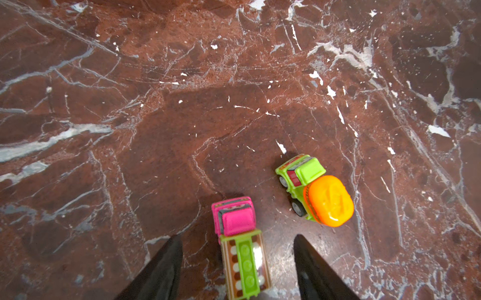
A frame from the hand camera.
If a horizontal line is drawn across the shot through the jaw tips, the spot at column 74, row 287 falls below it.
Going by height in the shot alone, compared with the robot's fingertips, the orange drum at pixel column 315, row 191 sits higher.
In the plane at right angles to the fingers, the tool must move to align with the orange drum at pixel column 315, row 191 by 0.05 m to the right and 0.01 m up.
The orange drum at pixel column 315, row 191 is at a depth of 0.11 m.
